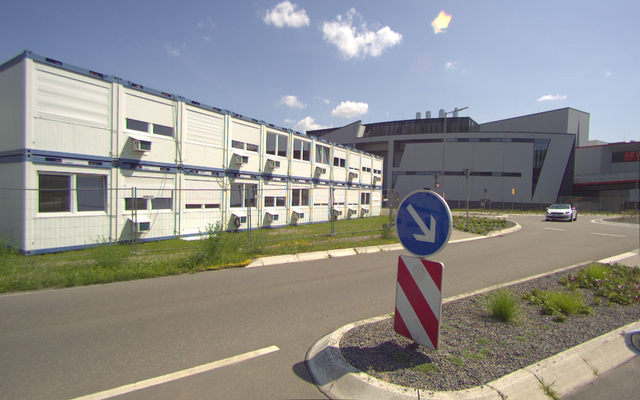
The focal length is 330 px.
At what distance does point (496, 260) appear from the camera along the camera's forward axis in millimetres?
8314

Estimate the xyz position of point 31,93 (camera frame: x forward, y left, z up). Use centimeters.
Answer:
(941, 833, 300)

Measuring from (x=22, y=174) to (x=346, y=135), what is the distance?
66.8 metres

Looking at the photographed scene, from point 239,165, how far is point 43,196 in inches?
333

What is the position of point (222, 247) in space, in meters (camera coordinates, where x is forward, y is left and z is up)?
(8.34, 2.55, -1.10)

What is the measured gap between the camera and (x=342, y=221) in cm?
2290

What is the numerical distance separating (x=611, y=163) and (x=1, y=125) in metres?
89.2

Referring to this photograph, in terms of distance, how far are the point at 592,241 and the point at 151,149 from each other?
16.8 metres

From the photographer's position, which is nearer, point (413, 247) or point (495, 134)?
point (413, 247)

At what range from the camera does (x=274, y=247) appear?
8720 mm

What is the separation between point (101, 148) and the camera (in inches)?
432

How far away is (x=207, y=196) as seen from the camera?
14.8 metres

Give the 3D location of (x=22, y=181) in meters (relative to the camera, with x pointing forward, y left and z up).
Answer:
(9.30, 8.48, 0.56)

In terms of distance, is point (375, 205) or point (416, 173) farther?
point (416, 173)

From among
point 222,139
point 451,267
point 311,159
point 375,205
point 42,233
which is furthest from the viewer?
point 375,205

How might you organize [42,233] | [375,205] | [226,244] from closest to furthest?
[226,244] < [42,233] < [375,205]

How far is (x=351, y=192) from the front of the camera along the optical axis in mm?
26851

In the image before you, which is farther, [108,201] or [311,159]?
[311,159]

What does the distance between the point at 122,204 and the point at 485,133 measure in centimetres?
6346

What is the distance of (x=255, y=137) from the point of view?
17232 mm

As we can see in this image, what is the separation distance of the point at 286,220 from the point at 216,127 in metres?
6.95

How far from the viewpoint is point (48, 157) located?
982 centimetres

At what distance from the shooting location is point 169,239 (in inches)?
491
